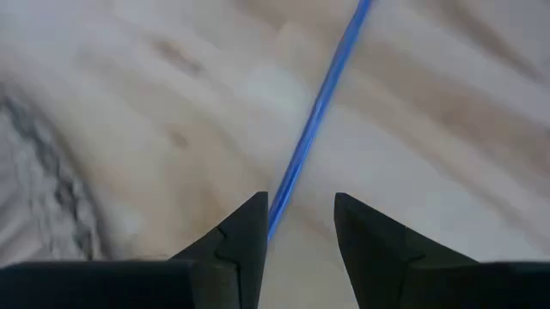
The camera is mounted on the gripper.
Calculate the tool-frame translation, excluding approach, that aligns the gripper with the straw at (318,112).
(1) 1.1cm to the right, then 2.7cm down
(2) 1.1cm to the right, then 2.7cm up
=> 2
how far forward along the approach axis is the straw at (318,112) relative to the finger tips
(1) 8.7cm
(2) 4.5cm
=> 2
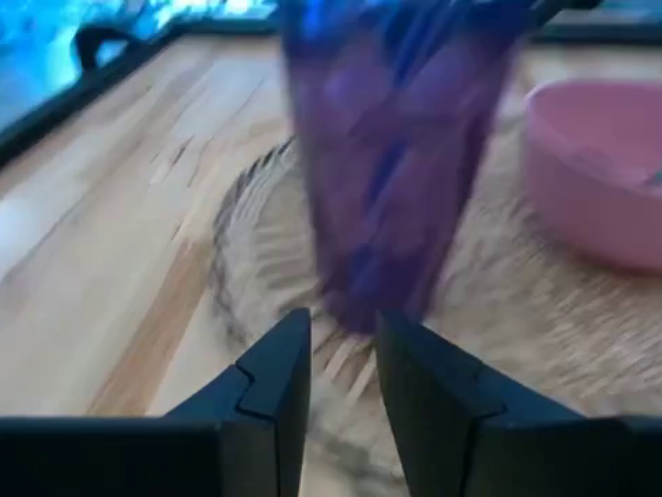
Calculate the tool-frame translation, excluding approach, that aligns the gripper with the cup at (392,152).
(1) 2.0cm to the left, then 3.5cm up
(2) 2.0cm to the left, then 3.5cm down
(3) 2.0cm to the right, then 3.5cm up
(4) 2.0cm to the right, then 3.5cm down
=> 3
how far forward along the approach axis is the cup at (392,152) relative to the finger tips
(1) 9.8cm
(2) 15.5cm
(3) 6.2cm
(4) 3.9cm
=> 3
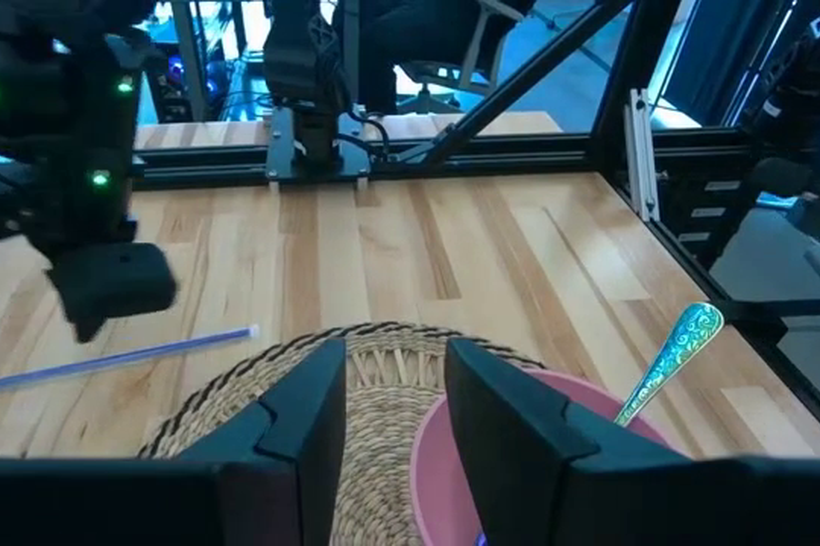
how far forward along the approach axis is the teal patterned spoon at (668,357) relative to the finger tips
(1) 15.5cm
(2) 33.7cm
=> 1
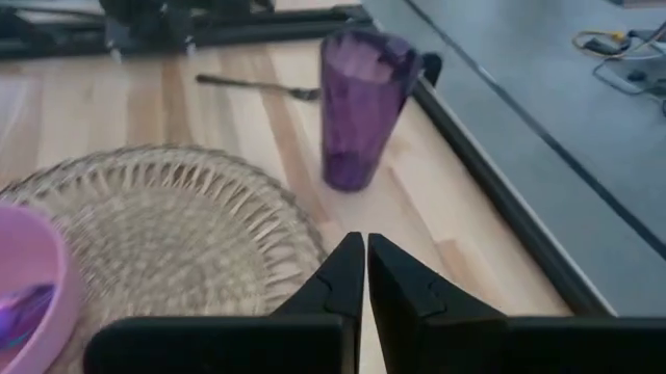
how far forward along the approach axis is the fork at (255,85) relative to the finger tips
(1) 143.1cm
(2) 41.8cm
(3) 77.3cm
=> 2
